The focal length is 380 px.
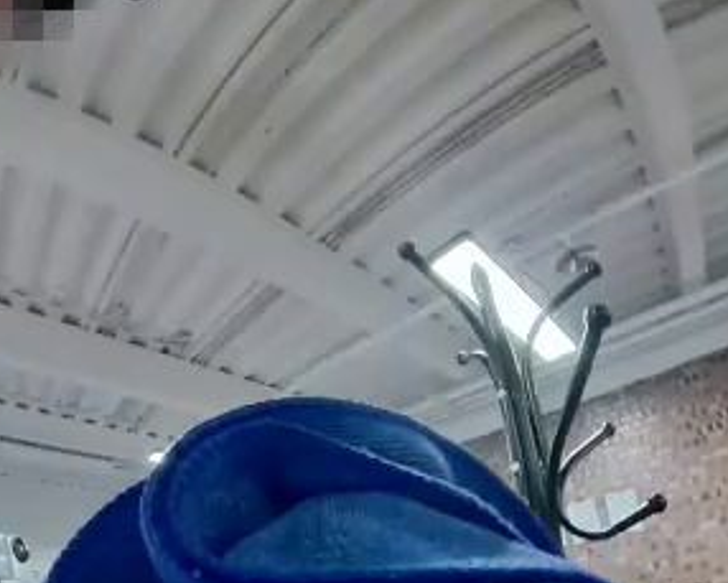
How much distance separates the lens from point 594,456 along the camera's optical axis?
215.3 cm

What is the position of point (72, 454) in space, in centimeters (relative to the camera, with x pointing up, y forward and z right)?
(-148.3, 320.6, -312.1)

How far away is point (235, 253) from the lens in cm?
163.9

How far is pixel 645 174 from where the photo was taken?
1.733m

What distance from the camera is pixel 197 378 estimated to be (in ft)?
8.835

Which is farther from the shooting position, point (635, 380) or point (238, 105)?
point (635, 380)

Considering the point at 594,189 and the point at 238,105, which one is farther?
the point at 594,189

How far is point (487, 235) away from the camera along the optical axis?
80.88 inches

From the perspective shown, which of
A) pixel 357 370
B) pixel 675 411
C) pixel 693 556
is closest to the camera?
pixel 693 556

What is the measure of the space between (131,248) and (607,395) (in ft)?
9.958

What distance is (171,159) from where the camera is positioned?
154.1cm

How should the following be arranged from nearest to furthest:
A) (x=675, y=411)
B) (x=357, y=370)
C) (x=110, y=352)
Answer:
(x=675, y=411) < (x=110, y=352) < (x=357, y=370)

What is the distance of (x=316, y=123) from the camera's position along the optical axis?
1.564m

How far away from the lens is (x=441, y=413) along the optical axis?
2887 millimetres

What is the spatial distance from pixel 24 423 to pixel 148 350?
213.4cm

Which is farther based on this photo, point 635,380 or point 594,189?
point 635,380

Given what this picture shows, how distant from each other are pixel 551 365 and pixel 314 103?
2.007 m

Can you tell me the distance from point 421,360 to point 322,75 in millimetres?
1662

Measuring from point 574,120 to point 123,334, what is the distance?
2785mm

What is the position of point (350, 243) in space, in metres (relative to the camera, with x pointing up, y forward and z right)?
(0.250, 2.045, -0.071)

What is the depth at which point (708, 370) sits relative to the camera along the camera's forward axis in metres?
1.932

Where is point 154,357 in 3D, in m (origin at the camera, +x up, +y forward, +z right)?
(-0.395, 2.524, -1.495)

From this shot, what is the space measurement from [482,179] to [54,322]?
260.2cm
